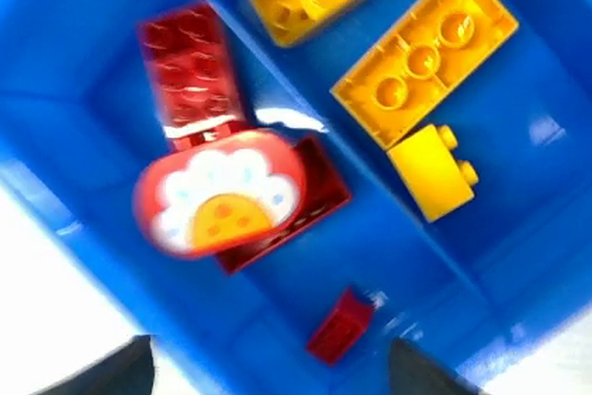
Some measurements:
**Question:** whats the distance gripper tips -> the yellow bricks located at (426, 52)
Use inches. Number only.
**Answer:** 5.2

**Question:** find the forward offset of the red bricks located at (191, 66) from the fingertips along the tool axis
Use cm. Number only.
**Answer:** 12.6

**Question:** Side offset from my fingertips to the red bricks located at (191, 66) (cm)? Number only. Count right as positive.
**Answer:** -3.5

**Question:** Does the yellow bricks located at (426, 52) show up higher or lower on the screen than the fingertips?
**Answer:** higher

